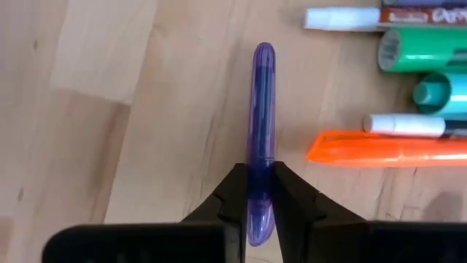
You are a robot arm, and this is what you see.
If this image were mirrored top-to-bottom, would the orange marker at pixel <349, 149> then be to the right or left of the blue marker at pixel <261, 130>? Right.
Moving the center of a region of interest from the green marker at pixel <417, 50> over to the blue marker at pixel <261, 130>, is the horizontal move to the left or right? Left.
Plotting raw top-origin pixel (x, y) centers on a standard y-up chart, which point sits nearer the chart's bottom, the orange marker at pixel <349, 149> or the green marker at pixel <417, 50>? The green marker.
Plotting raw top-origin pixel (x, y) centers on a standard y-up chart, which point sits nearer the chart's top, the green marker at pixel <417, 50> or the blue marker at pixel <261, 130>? The blue marker.
